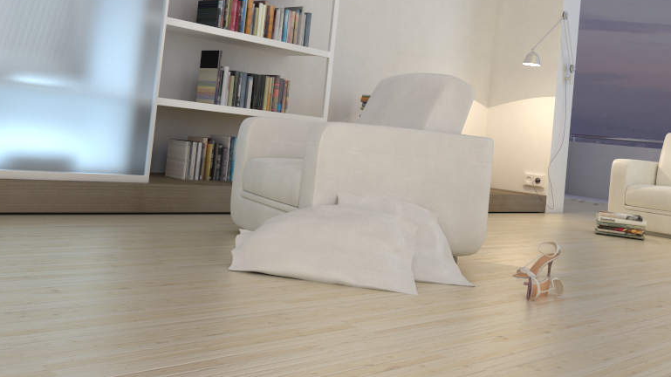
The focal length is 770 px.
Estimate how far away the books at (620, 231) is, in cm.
565.6
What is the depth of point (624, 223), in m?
5.654
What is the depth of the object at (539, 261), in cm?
337.0
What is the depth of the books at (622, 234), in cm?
566.4
